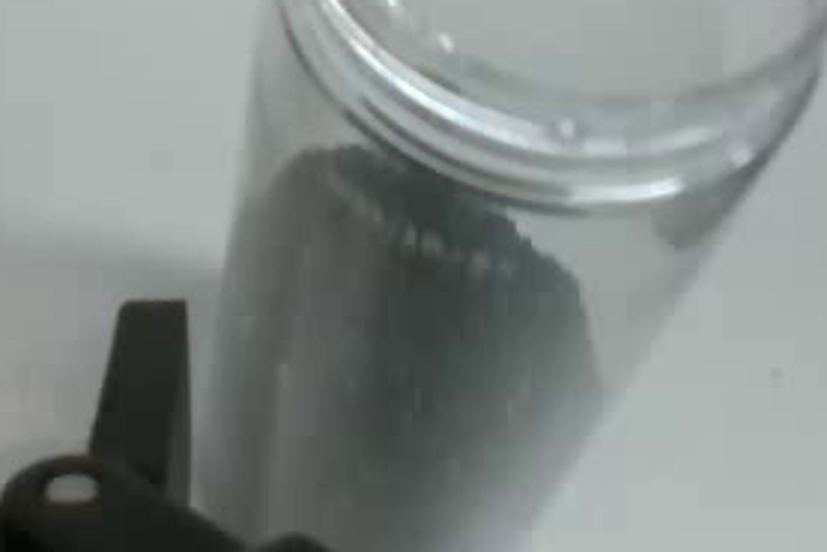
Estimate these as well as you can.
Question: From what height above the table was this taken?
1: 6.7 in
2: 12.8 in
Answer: 2: 12.8 in

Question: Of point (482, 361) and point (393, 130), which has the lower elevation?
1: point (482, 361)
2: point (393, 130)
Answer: 1: point (482, 361)

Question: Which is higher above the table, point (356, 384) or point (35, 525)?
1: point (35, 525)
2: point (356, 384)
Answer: 1: point (35, 525)

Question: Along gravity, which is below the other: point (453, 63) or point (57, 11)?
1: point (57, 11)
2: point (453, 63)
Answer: 1: point (57, 11)

